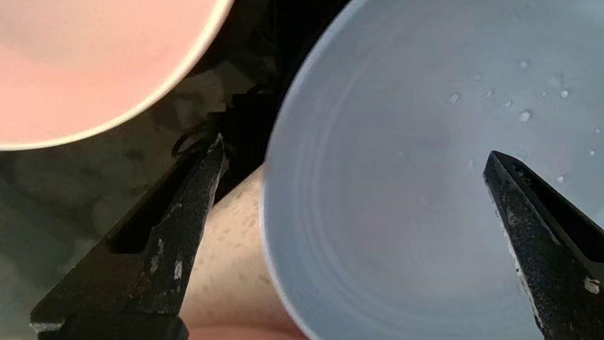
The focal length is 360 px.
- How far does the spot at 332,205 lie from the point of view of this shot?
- Roughly 15.5 cm from the viewpoint.
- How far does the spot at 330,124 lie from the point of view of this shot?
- Roughly 14.2 cm from the viewpoint.
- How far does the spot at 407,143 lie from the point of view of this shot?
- Roughly 14.9 cm from the viewpoint.
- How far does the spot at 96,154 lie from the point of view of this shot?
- Roughly 14.9 cm from the viewpoint.
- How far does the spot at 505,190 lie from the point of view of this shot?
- Roughly 9.8 cm from the viewpoint.
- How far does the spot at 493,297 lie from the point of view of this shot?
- Roughly 18.0 cm from the viewpoint.
